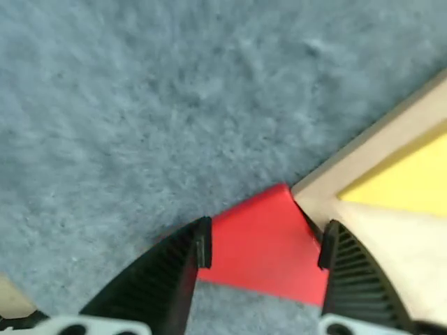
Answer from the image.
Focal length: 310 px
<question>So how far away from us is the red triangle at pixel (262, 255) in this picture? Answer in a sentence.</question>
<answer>It's 5.1 inches away.</answer>
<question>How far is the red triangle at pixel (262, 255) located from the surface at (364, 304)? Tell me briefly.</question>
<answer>Looks like 2.1 inches.</answer>
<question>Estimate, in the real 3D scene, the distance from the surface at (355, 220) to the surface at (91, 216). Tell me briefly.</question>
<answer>Somewhere around 4.3 inches.</answer>
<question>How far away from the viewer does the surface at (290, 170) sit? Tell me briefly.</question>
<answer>Close to 4.9 inches.</answer>
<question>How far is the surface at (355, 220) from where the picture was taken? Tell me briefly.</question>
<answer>Looks like 4.9 inches.</answer>
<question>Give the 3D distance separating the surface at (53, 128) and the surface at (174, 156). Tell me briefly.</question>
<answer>Looks like 1.8 inches.</answer>
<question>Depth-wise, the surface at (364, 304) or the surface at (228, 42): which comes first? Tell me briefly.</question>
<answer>Going with the surface at (364, 304).</answer>
